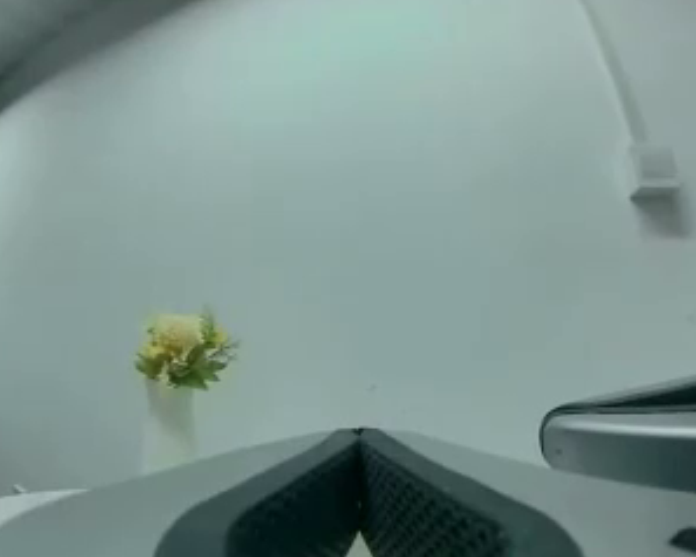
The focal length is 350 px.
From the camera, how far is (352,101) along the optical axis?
718mm

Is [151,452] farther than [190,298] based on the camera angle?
No

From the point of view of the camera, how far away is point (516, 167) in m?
0.59

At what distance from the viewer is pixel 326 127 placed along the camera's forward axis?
72.6 cm

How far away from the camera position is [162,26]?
3.385 feet

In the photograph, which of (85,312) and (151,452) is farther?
(85,312)

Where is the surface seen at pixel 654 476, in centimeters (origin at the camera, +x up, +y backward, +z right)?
(-6.3, -8.1, 9.5)

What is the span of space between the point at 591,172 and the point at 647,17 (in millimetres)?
479

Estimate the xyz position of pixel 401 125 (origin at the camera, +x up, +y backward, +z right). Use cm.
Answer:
(31.2, -67.3, 10.9)

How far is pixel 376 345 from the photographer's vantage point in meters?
0.61

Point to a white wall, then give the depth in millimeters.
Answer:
[497, 134], 610 millimeters

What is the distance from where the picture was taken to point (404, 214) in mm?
639

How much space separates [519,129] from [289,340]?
1.962ft

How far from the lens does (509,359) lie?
0.54m

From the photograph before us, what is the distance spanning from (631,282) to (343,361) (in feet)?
1.71

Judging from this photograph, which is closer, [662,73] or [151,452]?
[151,452]

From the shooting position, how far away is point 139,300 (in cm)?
80.6

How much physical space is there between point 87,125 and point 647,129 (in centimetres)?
163.3
